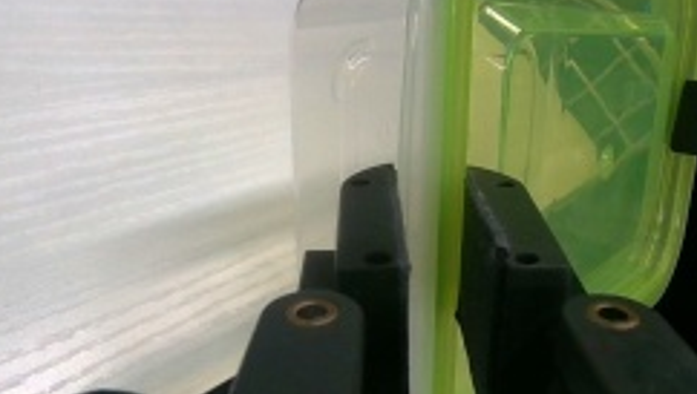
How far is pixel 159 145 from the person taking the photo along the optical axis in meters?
0.419

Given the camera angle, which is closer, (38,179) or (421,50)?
(421,50)

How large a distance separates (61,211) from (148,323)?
0.080m

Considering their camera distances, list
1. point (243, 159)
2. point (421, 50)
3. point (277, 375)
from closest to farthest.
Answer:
1. point (277, 375)
2. point (421, 50)
3. point (243, 159)

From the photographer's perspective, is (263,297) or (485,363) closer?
(485,363)

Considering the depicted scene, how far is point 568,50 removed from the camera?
0.629 feet

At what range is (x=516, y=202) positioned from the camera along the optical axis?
10.0 cm

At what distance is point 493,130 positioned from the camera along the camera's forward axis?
0.190 metres

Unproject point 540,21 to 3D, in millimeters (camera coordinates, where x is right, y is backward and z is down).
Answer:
(57, -186, -52)

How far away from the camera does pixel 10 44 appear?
37.9cm

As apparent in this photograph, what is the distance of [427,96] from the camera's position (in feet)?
0.345

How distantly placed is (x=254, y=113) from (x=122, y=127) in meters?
0.106

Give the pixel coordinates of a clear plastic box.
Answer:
(358, 76)

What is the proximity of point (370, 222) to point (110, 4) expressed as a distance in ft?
1.224

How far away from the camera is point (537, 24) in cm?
18.6

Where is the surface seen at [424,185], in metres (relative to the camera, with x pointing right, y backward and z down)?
(0.013, -0.107, -0.002)

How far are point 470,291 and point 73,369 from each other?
0.278 metres

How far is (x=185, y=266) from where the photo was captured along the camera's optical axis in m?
0.386
